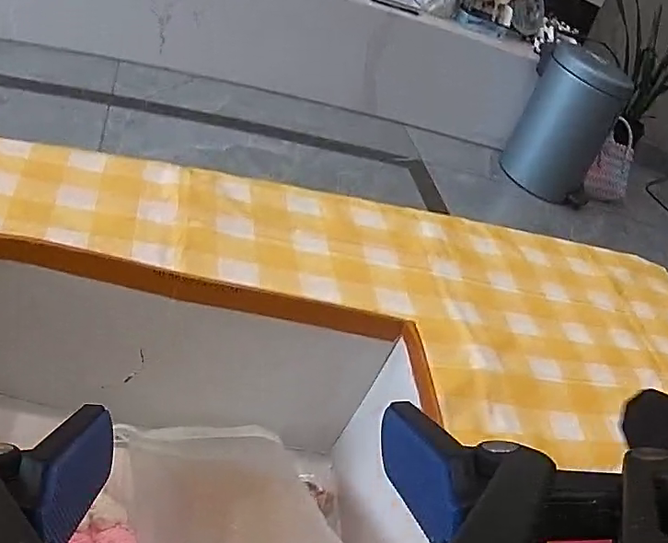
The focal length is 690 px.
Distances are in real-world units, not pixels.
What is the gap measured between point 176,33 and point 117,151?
0.444 meters

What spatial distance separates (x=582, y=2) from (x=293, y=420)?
2024mm

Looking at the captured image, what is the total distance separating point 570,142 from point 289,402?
5.124 feet

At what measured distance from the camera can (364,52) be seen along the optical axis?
5.580 feet

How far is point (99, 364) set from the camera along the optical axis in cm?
32.6

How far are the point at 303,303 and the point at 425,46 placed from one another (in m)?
1.541

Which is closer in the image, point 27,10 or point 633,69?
point 27,10

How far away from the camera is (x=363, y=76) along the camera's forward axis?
1744 mm

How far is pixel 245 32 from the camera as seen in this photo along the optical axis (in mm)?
1609

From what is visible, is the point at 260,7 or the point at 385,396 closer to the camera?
the point at 385,396

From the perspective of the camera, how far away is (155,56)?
160.2cm

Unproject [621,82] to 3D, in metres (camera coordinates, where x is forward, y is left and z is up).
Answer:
(1.631, -0.757, 0.478)

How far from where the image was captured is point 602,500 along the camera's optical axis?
91mm

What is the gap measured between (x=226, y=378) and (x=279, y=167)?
1.151 metres

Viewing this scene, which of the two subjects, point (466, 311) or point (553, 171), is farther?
point (553, 171)

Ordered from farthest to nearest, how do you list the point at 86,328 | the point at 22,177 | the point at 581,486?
the point at 22,177
the point at 86,328
the point at 581,486

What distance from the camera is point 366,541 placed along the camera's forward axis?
319 mm

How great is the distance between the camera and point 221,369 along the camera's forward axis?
0.336m

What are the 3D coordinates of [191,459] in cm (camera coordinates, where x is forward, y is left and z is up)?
(34.9, 7.3, -10.0)

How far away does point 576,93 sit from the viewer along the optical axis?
1650 millimetres

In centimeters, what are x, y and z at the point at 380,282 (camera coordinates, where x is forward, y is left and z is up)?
(54.4, -3.7, -0.8)

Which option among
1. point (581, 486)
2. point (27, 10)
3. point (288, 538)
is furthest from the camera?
point (27, 10)

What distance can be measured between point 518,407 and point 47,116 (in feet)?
3.834
